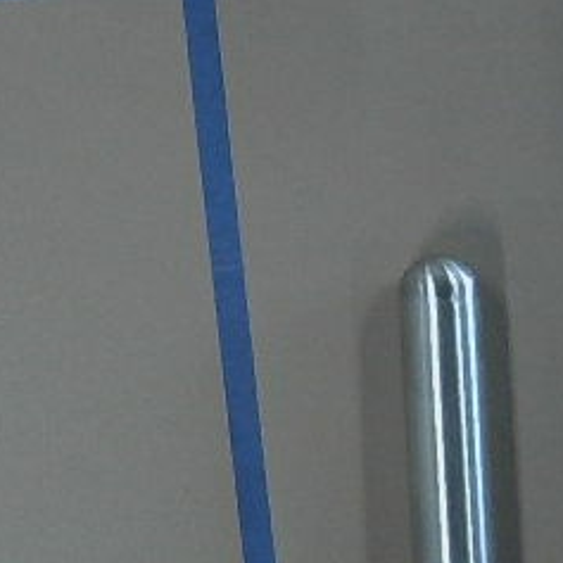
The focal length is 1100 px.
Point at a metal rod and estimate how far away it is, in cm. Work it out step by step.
Location: (450, 488)
Opposite edges: (417, 554), (492, 550)
Size in pixels = √((492 - 417)² + (554 - 550)²) = 75 px
Actual size ≈ 2.3 cm
Depth = focal length · actual size / size in pixels = 1100 · 2.3 / 75 = 33.7 cm
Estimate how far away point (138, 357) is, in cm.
34.3
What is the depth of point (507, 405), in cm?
34.7
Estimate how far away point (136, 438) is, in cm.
34.5
